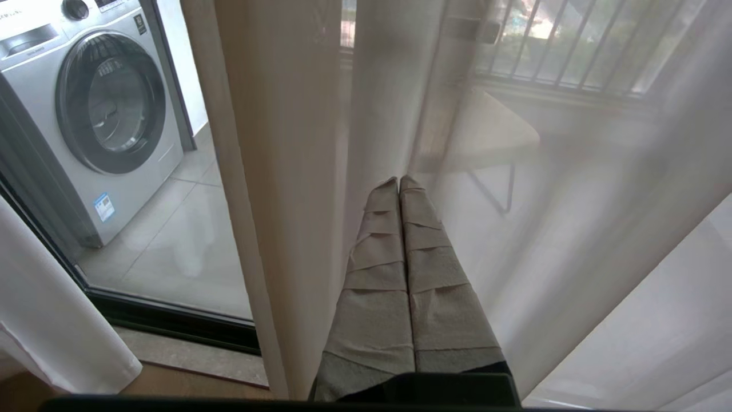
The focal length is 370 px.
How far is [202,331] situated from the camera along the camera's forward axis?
112.2 cm

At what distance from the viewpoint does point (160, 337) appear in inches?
44.74

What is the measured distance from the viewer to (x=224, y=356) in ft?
3.67

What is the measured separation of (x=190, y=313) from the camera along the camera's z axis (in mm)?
1110

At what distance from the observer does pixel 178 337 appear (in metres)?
1.13

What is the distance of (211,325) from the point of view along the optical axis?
111.5 cm

